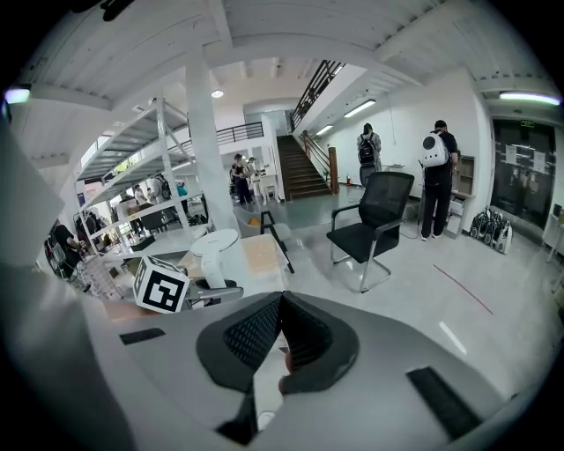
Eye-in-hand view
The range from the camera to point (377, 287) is 1.05 metres.
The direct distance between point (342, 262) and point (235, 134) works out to 6.78 metres.
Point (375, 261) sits 1.31 metres from the camera.
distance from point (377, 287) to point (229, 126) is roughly 7.46 metres
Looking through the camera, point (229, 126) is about 5.11 metres away.
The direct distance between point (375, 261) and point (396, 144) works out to 2.88 metres.
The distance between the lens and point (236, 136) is 5.39 metres.
